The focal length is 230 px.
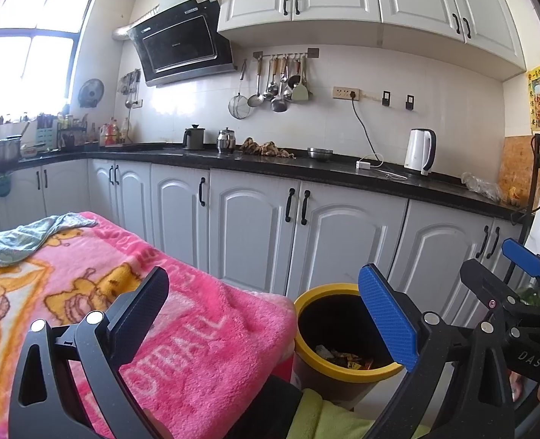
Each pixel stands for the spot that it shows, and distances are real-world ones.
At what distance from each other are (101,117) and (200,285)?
2350 millimetres

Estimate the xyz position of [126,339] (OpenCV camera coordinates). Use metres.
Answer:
(-0.051, 0.045, 0.065)

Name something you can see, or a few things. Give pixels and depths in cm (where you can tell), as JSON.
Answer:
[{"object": "pink blanket", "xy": [185, 306], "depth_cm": 34.5}, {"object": "bin", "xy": [308, 348], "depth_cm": 34.5}, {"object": "pale blue cloth", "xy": [7, 242]}]

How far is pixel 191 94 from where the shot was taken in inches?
59.54

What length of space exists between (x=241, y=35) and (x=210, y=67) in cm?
35.7

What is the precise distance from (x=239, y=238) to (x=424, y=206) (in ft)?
2.45

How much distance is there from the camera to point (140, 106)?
1.74m

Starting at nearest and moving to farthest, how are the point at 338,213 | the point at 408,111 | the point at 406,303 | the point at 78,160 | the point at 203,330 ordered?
1. the point at 406,303
2. the point at 203,330
3. the point at 338,213
4. the point at 408,111
5. the point at 78,160

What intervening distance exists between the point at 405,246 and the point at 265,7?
1337 millimetres

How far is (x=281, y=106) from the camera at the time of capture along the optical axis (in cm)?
131.1

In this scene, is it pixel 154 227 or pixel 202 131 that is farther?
pixel 202 131

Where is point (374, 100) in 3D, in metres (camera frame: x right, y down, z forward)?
(0.601, -0.660, 1.104)

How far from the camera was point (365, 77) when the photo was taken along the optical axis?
107.8cm

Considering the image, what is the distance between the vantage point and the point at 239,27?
960 mm

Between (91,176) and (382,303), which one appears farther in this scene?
(91,176)

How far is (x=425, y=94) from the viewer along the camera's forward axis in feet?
3.19

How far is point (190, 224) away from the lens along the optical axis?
108.3cm

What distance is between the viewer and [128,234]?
53.8cm
